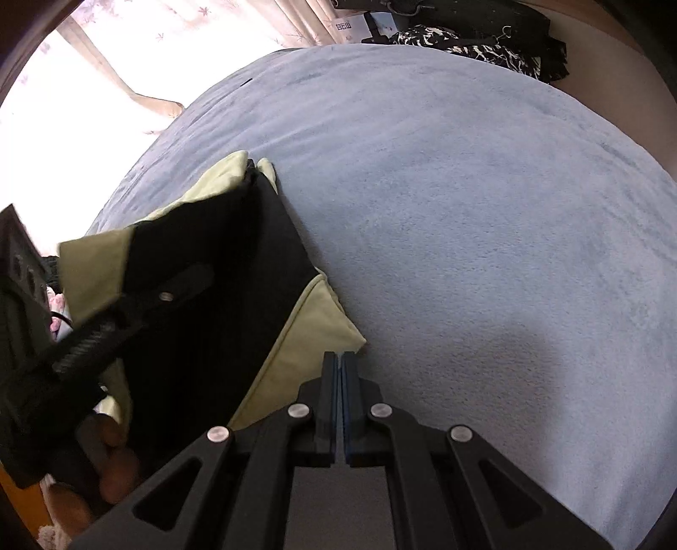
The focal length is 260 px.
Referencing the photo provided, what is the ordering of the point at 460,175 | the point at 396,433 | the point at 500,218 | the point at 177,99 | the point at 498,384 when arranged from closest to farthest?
the point at 396,433, the point at 498,384, the point at 500,218, the point at 460,175, the point at 177,99

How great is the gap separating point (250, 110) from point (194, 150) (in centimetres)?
14.6

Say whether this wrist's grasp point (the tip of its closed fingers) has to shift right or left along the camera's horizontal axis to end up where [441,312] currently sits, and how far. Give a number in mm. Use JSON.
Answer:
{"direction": "right", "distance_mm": 52}

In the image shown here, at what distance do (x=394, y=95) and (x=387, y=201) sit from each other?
0.18 metres

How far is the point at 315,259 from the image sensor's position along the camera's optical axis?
17.9cm

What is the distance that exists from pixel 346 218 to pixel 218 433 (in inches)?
6.27

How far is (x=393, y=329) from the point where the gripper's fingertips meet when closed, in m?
0.03

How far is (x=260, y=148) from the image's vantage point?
0.29 metres

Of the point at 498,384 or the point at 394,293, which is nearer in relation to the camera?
the point at 498,384

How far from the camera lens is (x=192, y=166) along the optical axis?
1.250ft

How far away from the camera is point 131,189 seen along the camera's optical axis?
0.57 meters

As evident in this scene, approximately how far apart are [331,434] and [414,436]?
0.083 feet

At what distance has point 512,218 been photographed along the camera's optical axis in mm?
129

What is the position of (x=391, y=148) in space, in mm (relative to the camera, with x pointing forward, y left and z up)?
(200, -46, 126)

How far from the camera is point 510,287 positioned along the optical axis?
11.6cm

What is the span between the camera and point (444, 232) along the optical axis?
14.6 centimetres

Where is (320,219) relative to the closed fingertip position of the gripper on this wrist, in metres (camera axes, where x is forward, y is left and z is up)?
(0.063, 0.015, 0.091)

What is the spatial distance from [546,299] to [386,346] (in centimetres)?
9.2

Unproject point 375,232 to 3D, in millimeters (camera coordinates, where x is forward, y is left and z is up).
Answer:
(168, -23, 40)

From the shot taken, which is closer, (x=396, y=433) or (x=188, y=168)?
(x=396, y=433)

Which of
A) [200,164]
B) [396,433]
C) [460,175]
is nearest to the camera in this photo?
[396,433]

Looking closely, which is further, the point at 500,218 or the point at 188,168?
the point at 188,168

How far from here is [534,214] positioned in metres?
0.12

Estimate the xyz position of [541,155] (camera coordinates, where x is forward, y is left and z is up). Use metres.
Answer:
(0.137, -0.159, 0.107)

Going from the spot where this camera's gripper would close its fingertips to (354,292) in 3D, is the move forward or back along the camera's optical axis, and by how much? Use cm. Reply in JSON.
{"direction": "forward", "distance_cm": 2.6}

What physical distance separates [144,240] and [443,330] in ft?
0.53

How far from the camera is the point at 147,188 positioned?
46.4 cm
